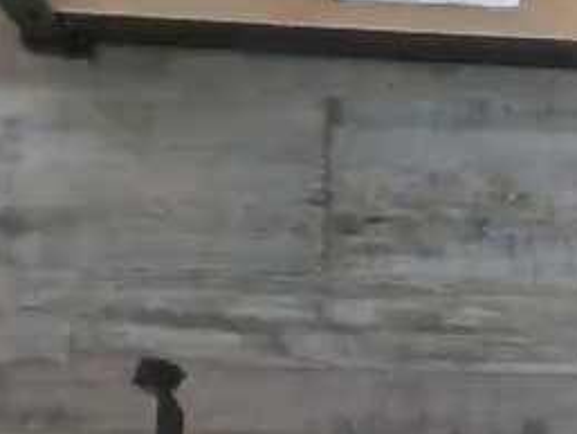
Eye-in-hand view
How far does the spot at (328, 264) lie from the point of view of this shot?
About 98.4cm.
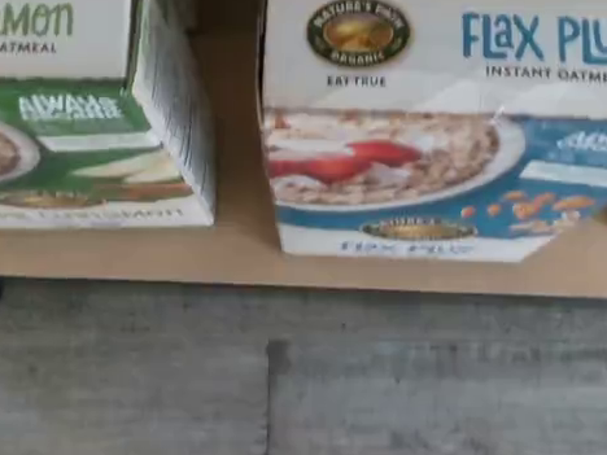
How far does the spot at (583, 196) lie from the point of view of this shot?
About 28.0cm.
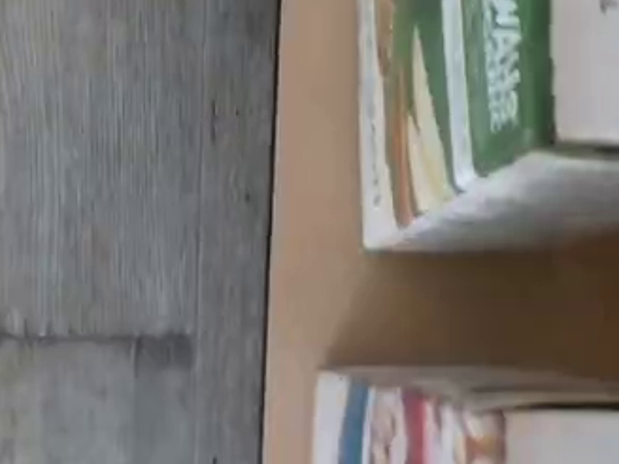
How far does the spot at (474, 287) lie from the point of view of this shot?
About 36.5cm.
